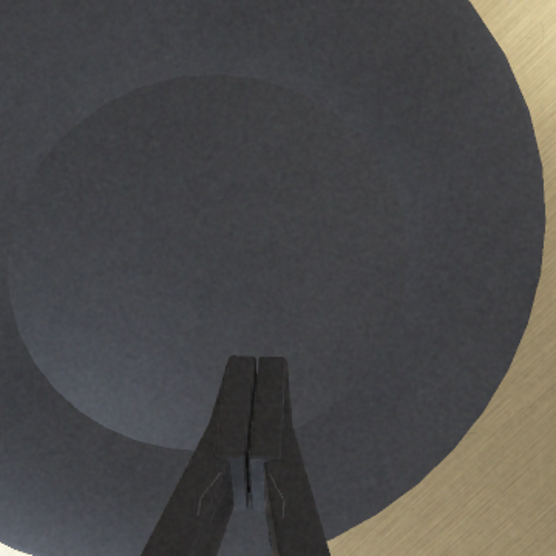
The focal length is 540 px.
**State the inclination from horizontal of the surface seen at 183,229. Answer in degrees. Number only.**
0

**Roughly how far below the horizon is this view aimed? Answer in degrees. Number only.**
67

